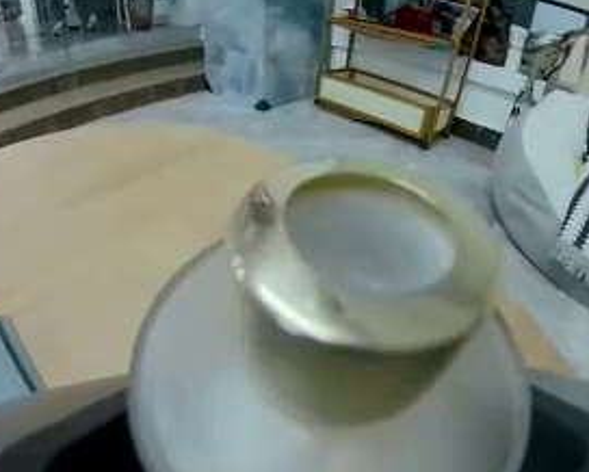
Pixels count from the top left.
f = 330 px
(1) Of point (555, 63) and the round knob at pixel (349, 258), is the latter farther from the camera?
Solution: no
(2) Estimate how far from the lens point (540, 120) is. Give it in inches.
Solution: I'd say 32.7 inches.
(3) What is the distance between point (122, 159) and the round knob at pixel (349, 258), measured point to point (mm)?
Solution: Roughly 212 millimetres in a straight line.
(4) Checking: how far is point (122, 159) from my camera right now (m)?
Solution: Somewhere near 0.220 metres.
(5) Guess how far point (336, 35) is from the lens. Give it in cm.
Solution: It's 154.7 centimetres away.
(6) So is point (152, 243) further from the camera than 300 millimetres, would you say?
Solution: no
